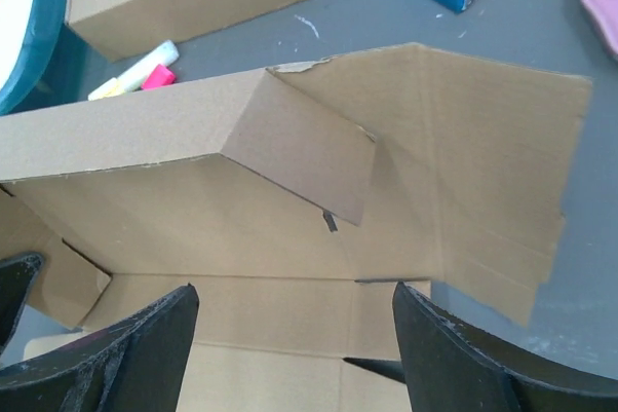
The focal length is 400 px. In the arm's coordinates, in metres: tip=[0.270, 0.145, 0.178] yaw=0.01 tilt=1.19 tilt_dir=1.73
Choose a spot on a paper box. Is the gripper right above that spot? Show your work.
Paper box: pixel (123, 22)
Where the gripper would land: (378, 326)
Error right in the picture ~ -0.235 m
Error up in the picture ~ 0.308 m
Picture right, in the arm's axes = (cos(yaw), sin(yaw)) = (cos(0.01), sin(0.01)) = (1.000, 0.010)
Picture up, in the arm's axes = (-sin(yaw), cos(yaw)) = (-0.010, 1.000)
Move = error right * picture right + error up * picture up = -0.235 * (1.000, 0.010) + 0.308 * (-0.010, 1.000) = (-0.238, 0.306) m
Target = tip + move = (0.270, 0.145) + (-0.238, 0.306) = (0.032, 0.451) m
Length of the move = sqrt((-0.238)**2 + 0.306**2) = 0.388 m
Lined up (within 0.02 m)? 0.388 >= 0.02, so no
